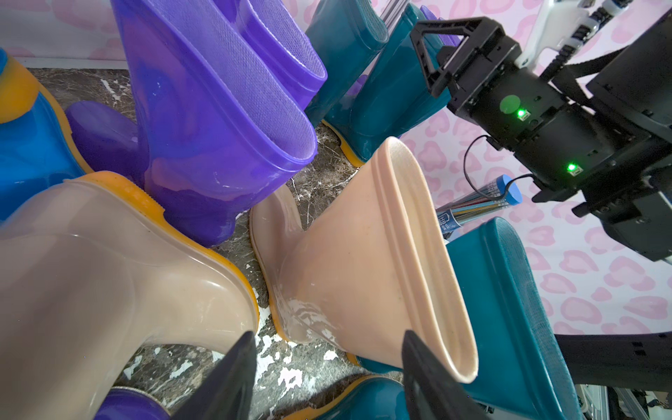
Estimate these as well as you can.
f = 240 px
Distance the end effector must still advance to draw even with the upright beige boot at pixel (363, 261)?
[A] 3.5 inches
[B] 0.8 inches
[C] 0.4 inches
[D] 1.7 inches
A

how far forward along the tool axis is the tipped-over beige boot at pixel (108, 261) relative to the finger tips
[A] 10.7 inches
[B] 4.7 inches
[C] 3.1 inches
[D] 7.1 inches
C

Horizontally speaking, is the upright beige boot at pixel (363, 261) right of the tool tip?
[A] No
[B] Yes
B

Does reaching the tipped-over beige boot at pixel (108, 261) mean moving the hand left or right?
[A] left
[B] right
A

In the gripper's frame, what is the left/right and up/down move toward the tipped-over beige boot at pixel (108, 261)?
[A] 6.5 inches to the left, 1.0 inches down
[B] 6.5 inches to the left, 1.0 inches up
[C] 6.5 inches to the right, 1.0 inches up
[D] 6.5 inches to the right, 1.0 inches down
A

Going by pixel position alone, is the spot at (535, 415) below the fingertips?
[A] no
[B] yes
B

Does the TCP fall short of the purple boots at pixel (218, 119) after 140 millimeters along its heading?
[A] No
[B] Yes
A

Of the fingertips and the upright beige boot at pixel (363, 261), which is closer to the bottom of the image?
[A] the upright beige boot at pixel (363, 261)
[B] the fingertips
B

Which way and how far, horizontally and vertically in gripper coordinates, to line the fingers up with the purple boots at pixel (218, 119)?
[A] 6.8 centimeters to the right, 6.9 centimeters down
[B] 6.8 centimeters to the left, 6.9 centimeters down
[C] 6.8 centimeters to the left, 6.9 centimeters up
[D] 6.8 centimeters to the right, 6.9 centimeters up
C

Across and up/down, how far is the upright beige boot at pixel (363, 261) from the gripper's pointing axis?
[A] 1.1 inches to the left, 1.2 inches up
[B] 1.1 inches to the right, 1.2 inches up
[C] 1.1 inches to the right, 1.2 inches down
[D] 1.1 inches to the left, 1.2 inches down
C

